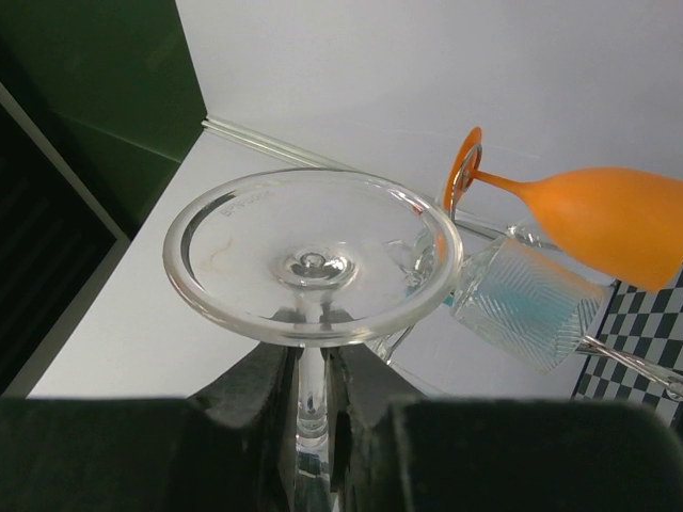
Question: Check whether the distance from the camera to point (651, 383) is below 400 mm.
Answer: no

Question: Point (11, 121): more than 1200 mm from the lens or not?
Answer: yes

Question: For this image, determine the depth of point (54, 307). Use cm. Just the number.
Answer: 229.2

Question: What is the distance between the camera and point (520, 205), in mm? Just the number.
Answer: 888

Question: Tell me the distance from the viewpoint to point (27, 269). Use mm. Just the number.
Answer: 2049

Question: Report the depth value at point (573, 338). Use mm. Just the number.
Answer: 284

